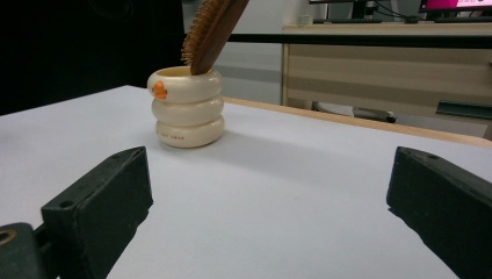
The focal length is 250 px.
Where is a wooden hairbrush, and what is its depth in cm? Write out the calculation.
Position in the image: (219, 13)
Edge pixels: (192, 22), (226, 41)
Size in the image = √((226 − 192)² + (41 − 22)²) = 39 px
Real size ≈ 4.5 cm
Depth = focal length × real size ÷ size in the image = 250 × 4.5 ÷ 39 = 28.8 cm
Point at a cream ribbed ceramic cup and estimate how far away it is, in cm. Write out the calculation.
Position in the image: (188, 101)
Edge pixels: (152, 110), (222, 103)
Size in the image = √((222 − 152)² + (110 − 103)²) = 70 px
Real size ≈ 9.7 cm
Depth = focal length × real size ÷ size in the image = 250 × 9.7 ÷ 70 = 34.6 cm
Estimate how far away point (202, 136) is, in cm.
34.9
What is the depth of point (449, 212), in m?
0.07
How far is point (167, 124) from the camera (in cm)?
34.1
